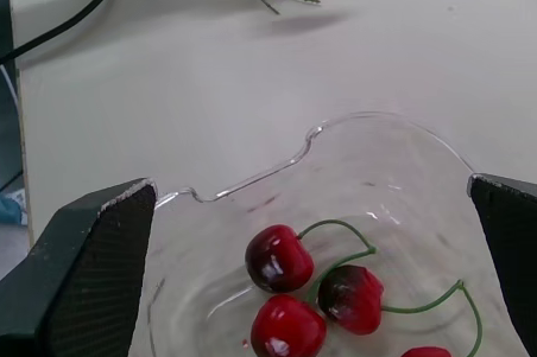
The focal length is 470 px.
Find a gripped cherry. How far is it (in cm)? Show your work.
Position in the image: (278, 263)
Endpoints: (259, 232), (294, 290)
Span in the image = sqrt((294 - 259)^2 + (290 - 232)^2) = 68 px
Real span ≈ 3.2 cm
Distance from the camera = focal length * real span / span in the image = 470 * 3.2 / 68 = 22.1 cm
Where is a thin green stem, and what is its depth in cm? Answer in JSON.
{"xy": [442, 299], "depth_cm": 22.5}
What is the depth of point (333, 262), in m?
0.239
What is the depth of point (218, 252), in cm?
24.5
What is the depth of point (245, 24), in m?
0.338
